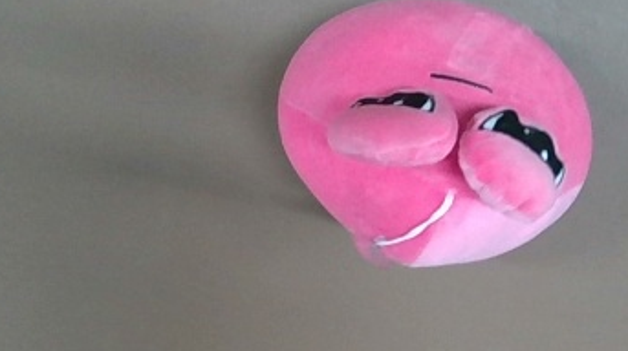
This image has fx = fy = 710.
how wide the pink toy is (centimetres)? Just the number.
15

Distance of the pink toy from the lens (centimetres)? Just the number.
32

